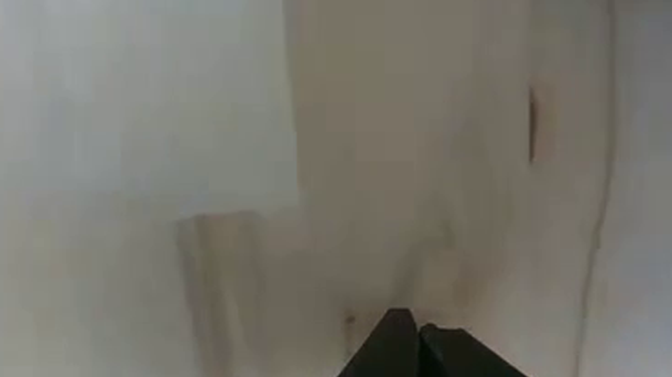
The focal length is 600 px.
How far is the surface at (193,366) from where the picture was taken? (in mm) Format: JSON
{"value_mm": 99}
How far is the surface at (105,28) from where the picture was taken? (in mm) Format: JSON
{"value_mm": 89}
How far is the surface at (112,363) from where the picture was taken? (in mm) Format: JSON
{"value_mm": 95}
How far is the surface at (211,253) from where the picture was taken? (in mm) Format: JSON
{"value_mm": 97}
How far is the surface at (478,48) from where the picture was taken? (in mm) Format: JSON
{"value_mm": 104}
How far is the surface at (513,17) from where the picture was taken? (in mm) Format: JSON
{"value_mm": 105}
